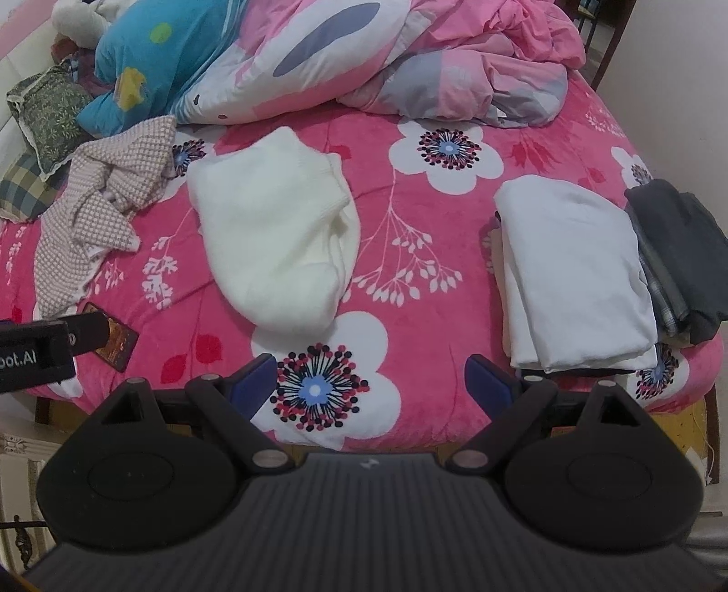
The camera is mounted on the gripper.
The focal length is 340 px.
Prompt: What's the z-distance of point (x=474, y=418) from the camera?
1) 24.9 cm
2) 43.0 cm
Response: 2

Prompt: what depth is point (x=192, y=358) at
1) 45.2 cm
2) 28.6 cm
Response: 1

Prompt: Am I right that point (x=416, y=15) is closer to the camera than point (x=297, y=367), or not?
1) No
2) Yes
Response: 1

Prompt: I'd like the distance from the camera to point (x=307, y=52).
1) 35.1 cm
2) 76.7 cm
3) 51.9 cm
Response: 3

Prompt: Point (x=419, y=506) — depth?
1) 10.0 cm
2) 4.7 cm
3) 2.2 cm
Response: 2

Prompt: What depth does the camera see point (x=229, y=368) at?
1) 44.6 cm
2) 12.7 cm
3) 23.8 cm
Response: 1

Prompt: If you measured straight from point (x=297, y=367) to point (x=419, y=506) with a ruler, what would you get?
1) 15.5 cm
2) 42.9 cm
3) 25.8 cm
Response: 2

